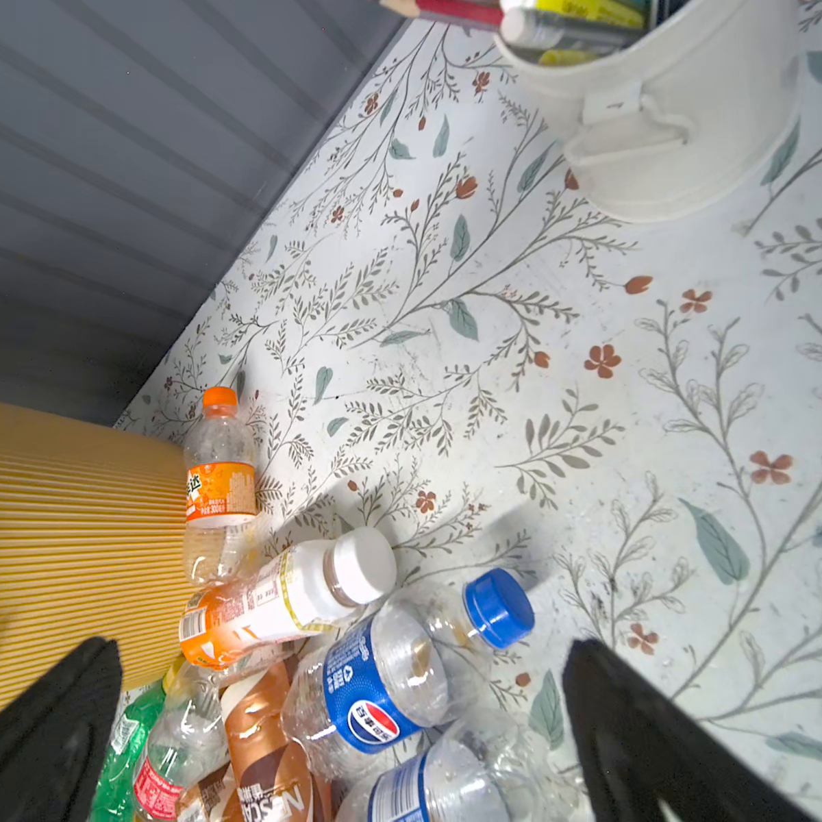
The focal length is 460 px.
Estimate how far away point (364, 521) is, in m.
0.329
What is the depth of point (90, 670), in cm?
8.8
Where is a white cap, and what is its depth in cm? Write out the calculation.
Position in the image: (364, 566)
Edge pixels: (335, 575), (392, 555)
Apparent span = √((392 − 335)² + (575 − 555)²) = 60 px
Actual span ≈ 3.8 cm
Depth = focal length × actual span / apparent span = 460 × 3.8 / 60 = 29.1 cm
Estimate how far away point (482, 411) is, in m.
0.282
